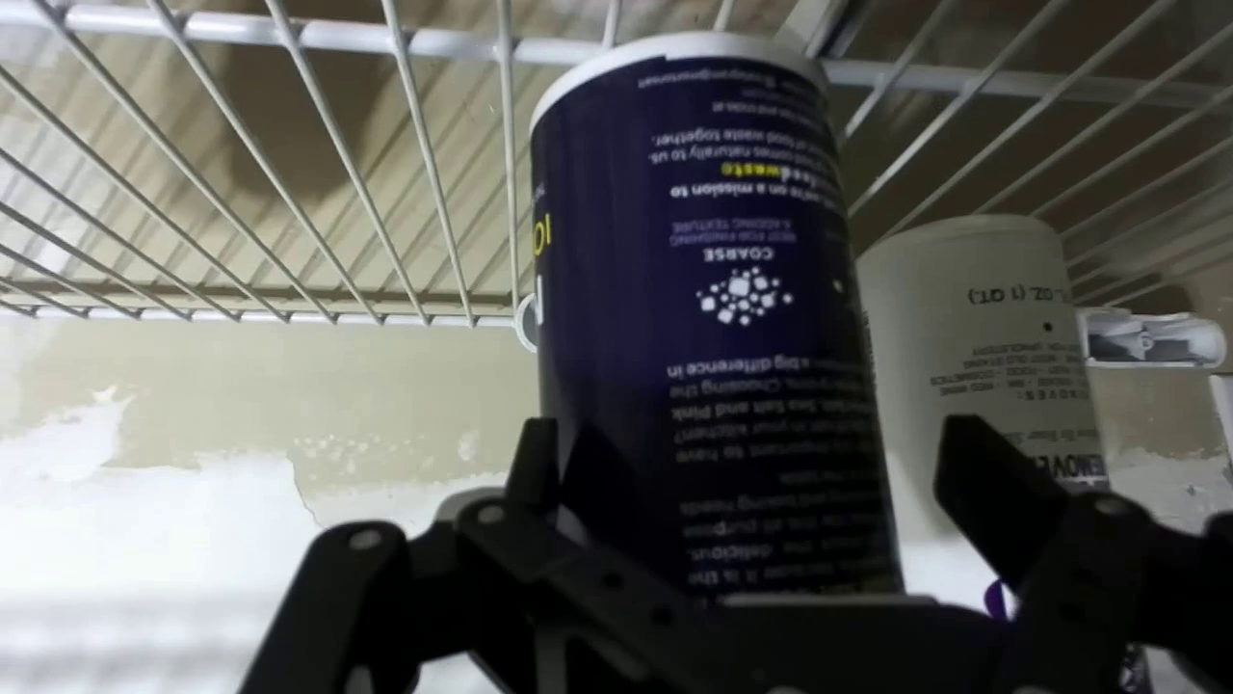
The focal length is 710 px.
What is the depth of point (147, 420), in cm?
39.9
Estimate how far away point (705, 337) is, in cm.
14.0
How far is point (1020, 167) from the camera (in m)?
0.246
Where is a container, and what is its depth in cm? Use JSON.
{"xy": [708, 393], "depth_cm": 13.8}
